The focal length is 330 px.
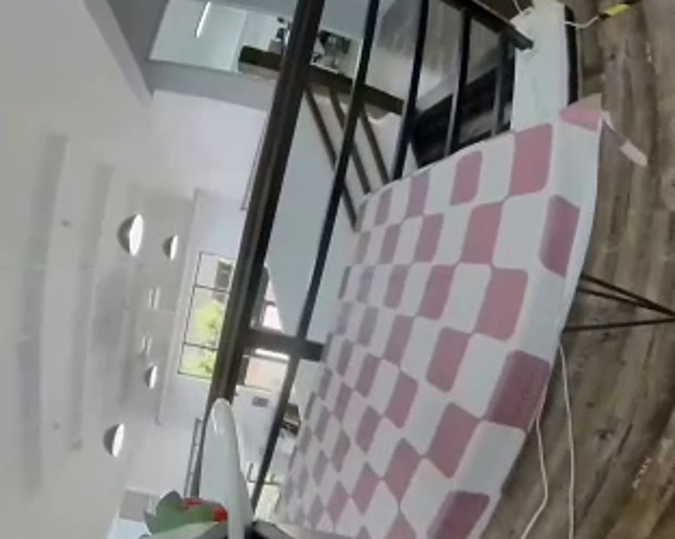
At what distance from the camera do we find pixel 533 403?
1.173 feet

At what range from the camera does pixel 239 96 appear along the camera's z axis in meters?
3.36

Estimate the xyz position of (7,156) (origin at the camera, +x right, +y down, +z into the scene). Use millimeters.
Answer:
(-3304, -1478, 2421)

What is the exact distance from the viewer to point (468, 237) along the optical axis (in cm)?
49.5

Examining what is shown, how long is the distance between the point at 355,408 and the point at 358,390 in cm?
3.7

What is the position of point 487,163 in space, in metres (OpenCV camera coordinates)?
(0.219, -0.157, 0.489)

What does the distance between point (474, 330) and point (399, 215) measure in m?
0.34

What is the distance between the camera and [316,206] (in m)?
2.52

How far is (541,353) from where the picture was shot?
0.36 meters

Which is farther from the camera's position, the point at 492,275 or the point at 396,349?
the point at 396,349

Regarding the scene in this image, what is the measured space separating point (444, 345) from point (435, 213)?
0.23 m

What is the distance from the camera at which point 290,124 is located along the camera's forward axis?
0.96 meters

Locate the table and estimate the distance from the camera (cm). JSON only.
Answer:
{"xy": [466, 338], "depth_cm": 43.8}

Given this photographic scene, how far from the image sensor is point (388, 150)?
2.79m

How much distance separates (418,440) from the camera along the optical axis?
444 mm

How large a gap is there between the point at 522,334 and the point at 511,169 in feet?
0.70

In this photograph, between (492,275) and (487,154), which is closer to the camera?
(492,275)

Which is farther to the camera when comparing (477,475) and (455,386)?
(455,386)
